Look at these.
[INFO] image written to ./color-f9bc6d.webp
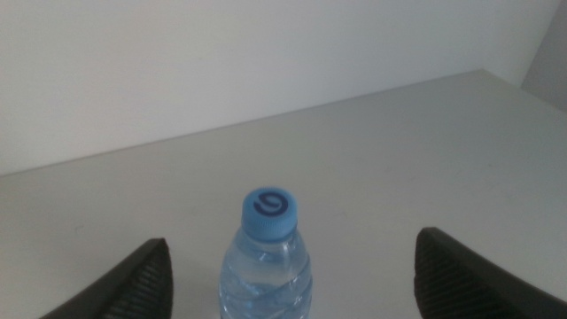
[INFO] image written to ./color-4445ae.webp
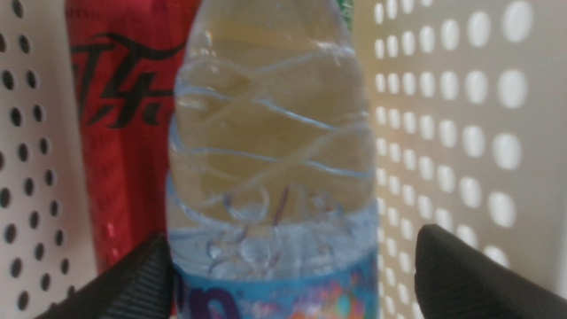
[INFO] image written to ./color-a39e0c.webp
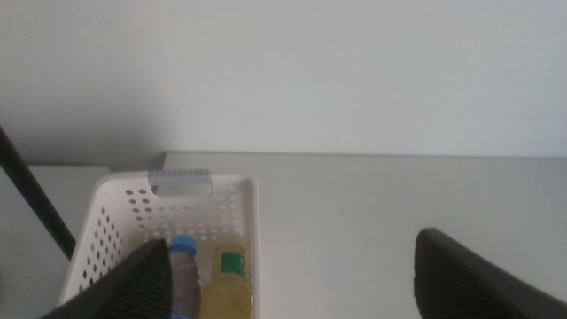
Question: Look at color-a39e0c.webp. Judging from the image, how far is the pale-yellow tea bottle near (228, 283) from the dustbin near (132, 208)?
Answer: 155 mm

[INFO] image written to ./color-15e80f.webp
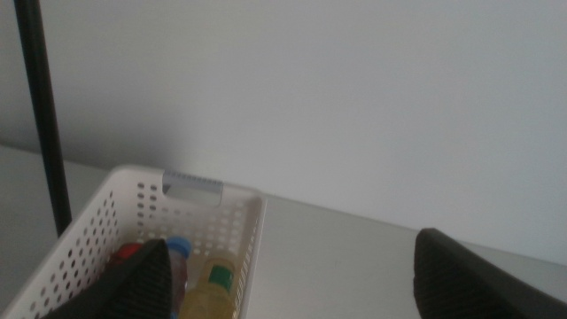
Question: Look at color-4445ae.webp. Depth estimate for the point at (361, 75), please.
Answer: 130 mm

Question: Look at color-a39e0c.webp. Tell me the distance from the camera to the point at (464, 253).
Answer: 98 mm

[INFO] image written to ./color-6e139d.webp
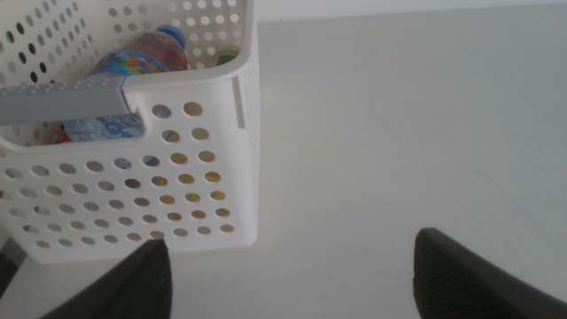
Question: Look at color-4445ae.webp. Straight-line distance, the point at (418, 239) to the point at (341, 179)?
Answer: 28 mm

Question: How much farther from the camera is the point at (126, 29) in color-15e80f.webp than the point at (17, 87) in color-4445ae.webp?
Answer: 411 mm

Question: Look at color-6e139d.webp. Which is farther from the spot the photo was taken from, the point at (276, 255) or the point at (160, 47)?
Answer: the point at (160, 47)

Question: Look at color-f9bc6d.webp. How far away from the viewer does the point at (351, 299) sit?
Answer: 365 mm

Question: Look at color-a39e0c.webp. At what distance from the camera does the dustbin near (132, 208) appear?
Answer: 507 mm

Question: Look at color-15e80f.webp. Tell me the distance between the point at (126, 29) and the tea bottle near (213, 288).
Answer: 376 mm

